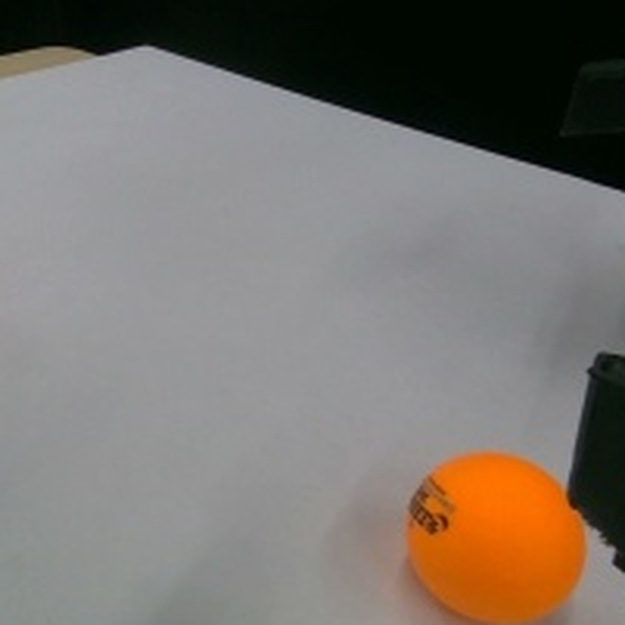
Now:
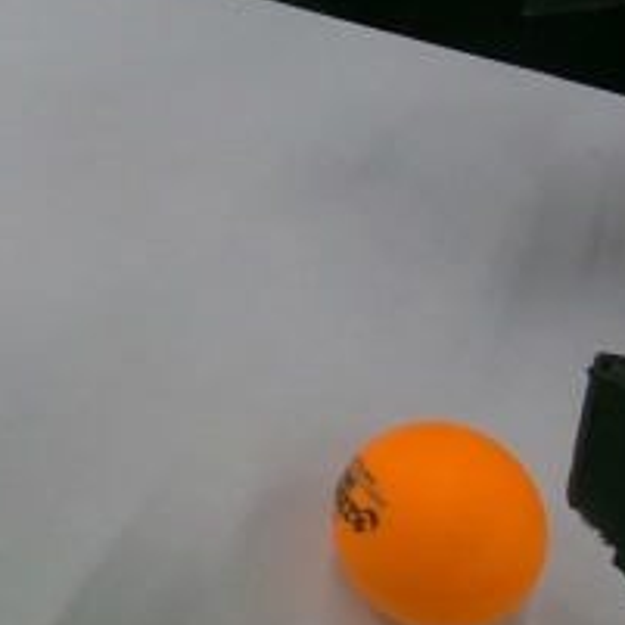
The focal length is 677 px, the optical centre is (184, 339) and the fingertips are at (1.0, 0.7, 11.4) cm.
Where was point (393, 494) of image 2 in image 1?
[460, 502]
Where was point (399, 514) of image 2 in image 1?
[465, 518]
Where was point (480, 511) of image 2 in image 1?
[531, 518]
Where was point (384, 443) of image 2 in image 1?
[452, 464]
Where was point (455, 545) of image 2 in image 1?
[511, 544]
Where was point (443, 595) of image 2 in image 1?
[500, 585]
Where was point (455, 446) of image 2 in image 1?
[510, 469]
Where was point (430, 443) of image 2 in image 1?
[490, 465]
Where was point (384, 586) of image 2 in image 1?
[450, 578]
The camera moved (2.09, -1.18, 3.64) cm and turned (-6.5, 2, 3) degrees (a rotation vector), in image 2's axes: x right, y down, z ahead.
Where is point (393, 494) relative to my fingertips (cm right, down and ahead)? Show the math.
Same point in image 1: (460, 502)
Lens distortion: small
Without the rotation = (460, 502) rotated by (6.5, -2, -3) degrees = (434, 408)
Disparity in y = 408 - 494 = -86 px
Pixels from centre = 408 - 339 = 69 px
Depth = (focal length * move down - pixels from centre * move ahead) / disparity = (677 * (-1.18) - 69 * 3.64) / (-86) = (-798.86 - 251.16) / (-86) = -1050.02 / (-86) = 12.2 cm
Right of the camera = (x - centre x) * depth / focal length = (393 - 184) * 12.2 / 677 = 3.8 cm
Down from the camera = (y - centre y) * depth / focal length = (494 - 339) * 12.2 / 677 = 2.8 cm
From the fingertips = (right, down, depth) - fingertips = (3.8, 2.8, 12.2) - (1.0, 0.7, 11.4) = (2.8, 2.1, 0.8) cm
Between the fingers? no
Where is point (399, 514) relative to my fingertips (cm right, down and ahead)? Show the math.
Same point in image 1: (465, 518)
Lens distortion: small
Without the rotation = (465, 518) rotated by (6.5, -2, -3) degrees = (439, 422)
Disparity in y = 422 - 514 = -92 px
Pixels from centre = 422 - 339 = 83 px
Depth = (focal length * move down - pixels from centre * move ahead) / disparity = (677 * (-1.18) - 83 * 3.64) / (-92) = (-798.86 - 302.12) / (-92) = -1100.98 / (-92) = 12.0 cm
Right of the camera = (x - centre x) * depth / focal length = (399 - 184) * 12.0 / 677 = 3.8 cm
Down from the camera = (y - centre y) * depth / focal length = (514 - 339) * 12.0 / 677 = 3.1 cm
From the fingertips = (right, down, depth) - fingertips = (3.8, 3.1, 12.0) - (1.0, 0.7, 11.4) = (2.8, 2.4, 0.6) cm
Between the fingers? no
